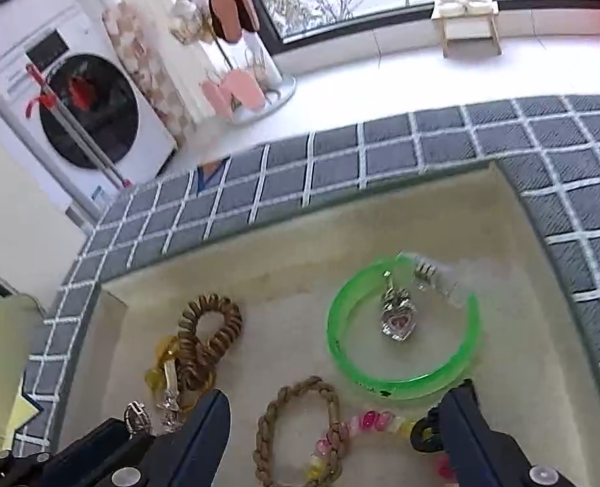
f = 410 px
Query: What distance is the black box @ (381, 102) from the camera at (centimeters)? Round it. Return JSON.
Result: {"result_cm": null}
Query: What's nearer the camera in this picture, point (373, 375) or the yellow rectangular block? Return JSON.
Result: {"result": null}
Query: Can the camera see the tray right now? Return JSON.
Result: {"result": true}
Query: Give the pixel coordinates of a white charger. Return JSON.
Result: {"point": null}
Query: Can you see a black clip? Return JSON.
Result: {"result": true}
